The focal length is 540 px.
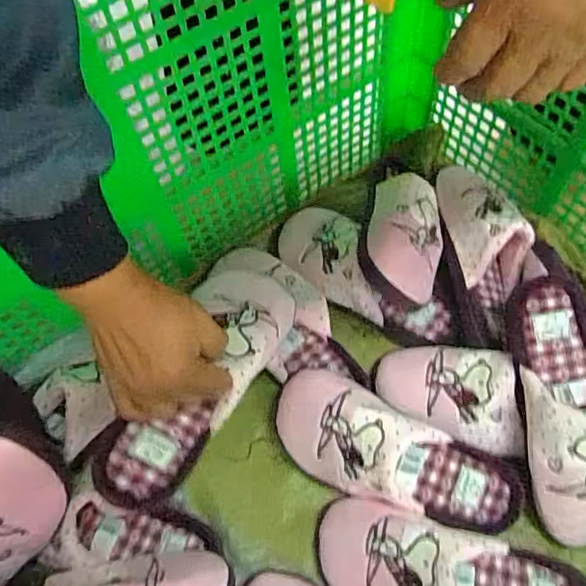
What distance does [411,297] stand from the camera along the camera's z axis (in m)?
0.52

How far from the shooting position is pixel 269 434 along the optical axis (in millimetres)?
565

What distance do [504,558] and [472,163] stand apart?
44.3cm

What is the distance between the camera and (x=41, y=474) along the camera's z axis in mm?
432

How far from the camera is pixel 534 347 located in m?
0.49

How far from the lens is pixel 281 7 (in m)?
0.48

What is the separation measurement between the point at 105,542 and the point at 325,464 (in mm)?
222

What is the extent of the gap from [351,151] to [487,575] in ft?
1.63

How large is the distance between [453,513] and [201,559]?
232 mm

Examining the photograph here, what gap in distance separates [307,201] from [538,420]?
0.38 m

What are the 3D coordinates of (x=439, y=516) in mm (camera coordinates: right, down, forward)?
(137, 209, 488)

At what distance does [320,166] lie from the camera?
67.2cm

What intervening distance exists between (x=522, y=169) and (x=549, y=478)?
33.5cm

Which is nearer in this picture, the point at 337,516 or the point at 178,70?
the point at 178,70

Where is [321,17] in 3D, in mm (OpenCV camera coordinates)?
(27, -257, 513)

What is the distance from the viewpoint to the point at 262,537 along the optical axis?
19.99 inches

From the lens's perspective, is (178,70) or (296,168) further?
(296,168)

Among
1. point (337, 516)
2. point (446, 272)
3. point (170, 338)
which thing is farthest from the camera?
point (446, 272)

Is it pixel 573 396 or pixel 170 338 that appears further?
pixel 573 396

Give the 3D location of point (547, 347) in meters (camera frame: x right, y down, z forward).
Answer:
(0.237, 0.051, 0.490)

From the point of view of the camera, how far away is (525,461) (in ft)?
1.61

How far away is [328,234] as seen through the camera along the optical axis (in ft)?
2.03

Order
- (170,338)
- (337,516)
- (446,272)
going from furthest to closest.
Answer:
(446,272)
(337,516)
(170,338)
